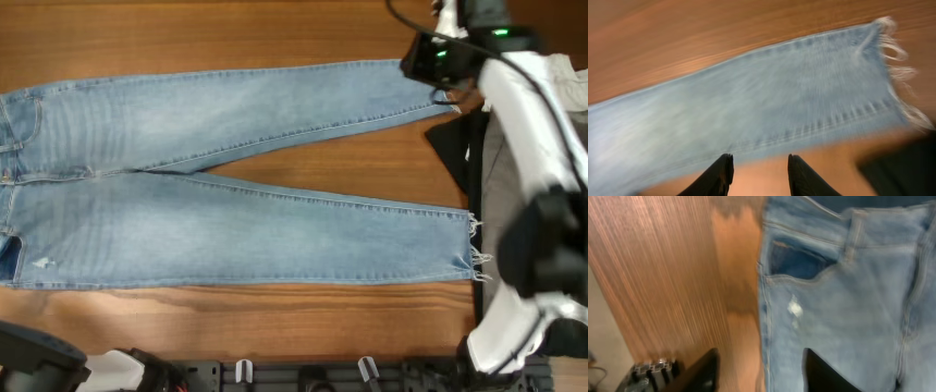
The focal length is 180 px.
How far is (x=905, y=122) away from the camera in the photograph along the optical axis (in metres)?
0.204

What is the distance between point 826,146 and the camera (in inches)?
9.33

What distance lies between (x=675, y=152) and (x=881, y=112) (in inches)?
13.64

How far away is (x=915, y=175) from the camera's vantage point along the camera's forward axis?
0.194 m

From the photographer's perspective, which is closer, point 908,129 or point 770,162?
point 908,129

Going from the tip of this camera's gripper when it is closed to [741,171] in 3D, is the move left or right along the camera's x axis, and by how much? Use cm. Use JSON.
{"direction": "left", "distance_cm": 2.9}

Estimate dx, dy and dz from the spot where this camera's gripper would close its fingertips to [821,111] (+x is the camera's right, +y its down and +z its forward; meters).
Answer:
(0.083, -0.016, 0.145)

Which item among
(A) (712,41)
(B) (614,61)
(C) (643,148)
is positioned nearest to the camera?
(A) (712,41)

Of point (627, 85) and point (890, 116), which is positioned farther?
point (627, 85)

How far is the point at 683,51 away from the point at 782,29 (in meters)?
0.192

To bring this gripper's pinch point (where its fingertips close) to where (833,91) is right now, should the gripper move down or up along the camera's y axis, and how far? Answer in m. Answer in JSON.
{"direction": "up", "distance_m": 0.042}

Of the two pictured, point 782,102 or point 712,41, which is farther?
point 712,41

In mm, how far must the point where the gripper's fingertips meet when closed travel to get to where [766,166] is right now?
188

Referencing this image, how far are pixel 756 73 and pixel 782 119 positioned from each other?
0.266ft

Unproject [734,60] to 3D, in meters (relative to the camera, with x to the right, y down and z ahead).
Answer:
(-0.043, -0.061, 0.291)

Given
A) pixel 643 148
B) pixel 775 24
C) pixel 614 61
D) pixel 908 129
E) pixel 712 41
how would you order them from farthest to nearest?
pixel 614 61
pixel 643 148
pixel 712 41
pixel 775 24
pixel 908 129

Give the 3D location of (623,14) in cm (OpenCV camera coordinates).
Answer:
(-31.1, -18.7, 39.7)

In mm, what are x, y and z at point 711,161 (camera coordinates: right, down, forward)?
(-86, 112, 307)

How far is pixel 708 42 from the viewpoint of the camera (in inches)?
12.25

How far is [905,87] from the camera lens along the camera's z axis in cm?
20.5

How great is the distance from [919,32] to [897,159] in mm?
147

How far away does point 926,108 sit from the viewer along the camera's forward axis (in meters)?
0.197

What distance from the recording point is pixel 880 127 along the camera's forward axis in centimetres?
21.4

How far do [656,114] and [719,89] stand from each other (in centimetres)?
16.2

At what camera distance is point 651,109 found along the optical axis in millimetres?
365

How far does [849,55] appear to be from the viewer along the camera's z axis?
22.7 centimetres

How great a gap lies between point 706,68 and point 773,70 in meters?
0.124
